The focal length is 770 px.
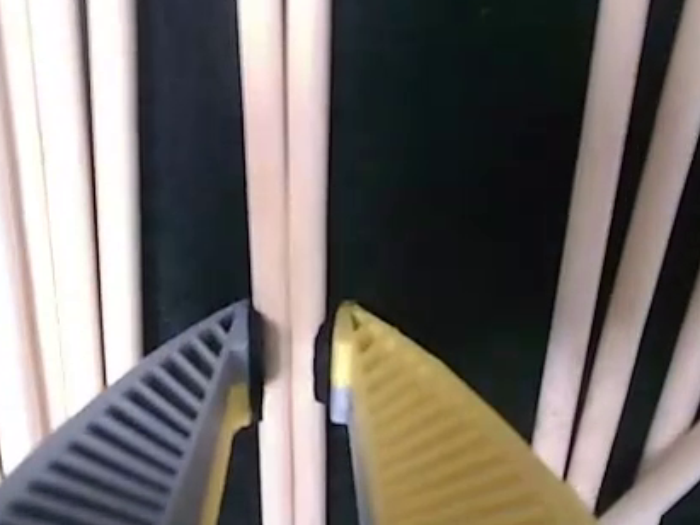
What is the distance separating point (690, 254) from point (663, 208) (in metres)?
0.013

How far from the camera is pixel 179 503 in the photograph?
9.0cm

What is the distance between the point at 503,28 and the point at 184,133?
5.4cm

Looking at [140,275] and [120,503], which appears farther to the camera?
[140,275]

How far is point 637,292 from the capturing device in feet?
0.483

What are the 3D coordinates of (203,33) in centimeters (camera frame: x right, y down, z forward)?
(-2.3, -3.5, 11.7)

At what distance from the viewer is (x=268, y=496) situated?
0.556 ft

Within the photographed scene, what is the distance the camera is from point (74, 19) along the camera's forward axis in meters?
0.114

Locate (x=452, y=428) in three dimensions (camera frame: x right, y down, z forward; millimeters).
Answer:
(13, 21, 103)

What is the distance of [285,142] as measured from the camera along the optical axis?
0.417 feet

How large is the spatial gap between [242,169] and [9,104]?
39 millimetres

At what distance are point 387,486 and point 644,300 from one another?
0.077 metres

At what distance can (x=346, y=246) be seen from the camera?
13.9 centimetres

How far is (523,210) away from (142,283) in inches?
2.77

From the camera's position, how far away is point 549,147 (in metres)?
0.131

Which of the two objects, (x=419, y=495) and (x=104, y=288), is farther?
(x=104, y=288)

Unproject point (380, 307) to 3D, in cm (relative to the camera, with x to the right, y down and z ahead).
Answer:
(0.6, 0.8, 14.7)

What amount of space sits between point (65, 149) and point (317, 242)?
0.045 meters

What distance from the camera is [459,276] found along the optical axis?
0.474 feet

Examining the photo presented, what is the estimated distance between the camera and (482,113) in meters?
0.127

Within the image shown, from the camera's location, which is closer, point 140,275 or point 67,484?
point 67,484
